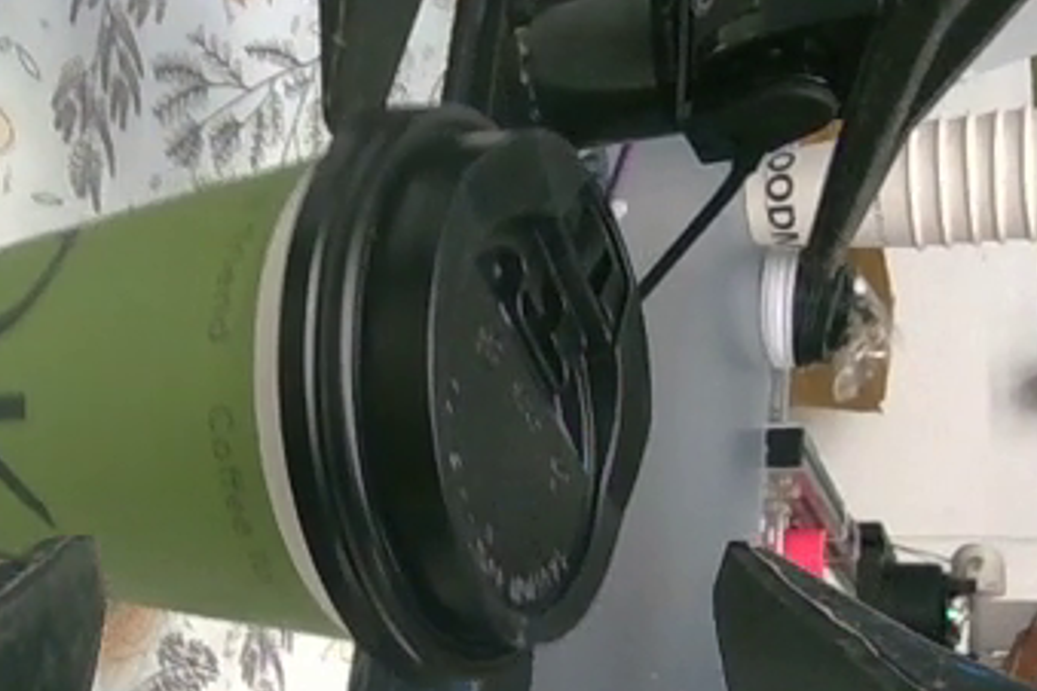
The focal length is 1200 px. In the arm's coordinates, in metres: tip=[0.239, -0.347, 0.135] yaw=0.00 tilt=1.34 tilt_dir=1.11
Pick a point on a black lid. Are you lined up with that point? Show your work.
Black lid: pixel (460, 307)
Going straight down, the gripper lands at: (330, 571)
Gap right in the image ≈ 0.009 m
Gap up in the image ≈ 0.036 m
Image right, in the arm's axes = (cos(yaw), sin(yaw)) = (cos(0.00), sin(0.00)) = (1.000, 0.000)
Image up, in the arm's axes = (-sin(yaw), cos(yaw)) = (0.000, 1.000)
Move = gap right × image right + gap up × image up = 0.009 × (1.000, 0.000) + 0.036 × (0.000, 1.000) = (0.009, 0.036) m
Target = tip + move = (0.239, -0.347) + (0.009, 0.036) = (0.248, -0.311) m
Distance to move = √(0.009² + 0.036²) = 0.037 m
Lined up (within 0.02 m)? 0.037 ≥ 0.02, so no
